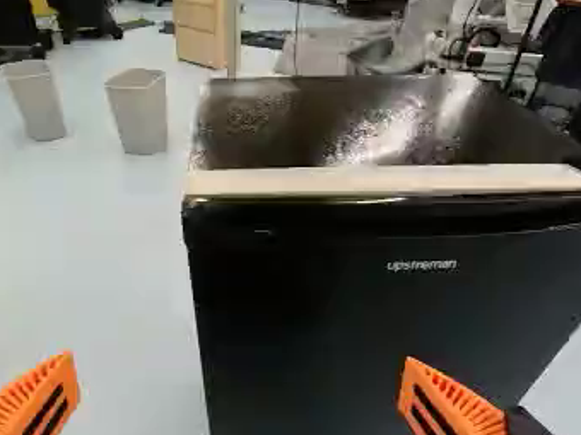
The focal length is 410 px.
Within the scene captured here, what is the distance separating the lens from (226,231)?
38.2 centimetres

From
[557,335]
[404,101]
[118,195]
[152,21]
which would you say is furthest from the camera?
[152,21]

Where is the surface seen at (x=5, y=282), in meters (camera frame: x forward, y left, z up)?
(1.342, 1.019, -0.228)

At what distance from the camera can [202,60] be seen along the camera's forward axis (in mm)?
3699

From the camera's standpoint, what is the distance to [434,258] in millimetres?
423

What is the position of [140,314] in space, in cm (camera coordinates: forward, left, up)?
(125.8, 48.6, -31.7)

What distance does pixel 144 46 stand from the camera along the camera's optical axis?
4.432m

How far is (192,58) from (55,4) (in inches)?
76.53

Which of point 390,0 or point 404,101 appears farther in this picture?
point 390,0

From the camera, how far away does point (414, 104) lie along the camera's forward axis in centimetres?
62.7

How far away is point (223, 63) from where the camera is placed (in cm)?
369.1

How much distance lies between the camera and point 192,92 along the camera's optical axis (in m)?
3.179

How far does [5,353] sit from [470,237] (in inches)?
50.03

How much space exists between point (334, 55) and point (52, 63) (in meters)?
2.585

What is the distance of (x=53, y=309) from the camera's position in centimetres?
124.7

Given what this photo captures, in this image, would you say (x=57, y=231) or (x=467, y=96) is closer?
(x=467, y=96)

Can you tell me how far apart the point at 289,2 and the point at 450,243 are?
7502 mm

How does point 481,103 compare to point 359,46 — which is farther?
point 359,46

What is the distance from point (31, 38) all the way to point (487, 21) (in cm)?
372.0

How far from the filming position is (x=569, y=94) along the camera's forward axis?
2682 mm

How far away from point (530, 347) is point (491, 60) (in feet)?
7.022

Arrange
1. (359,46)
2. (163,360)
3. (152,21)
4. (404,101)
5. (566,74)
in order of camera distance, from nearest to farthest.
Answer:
(404,101), (163,360), (566,74), (359,46), (152,21)

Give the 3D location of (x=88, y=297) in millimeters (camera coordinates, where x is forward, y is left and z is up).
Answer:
(1307, 691, -272)
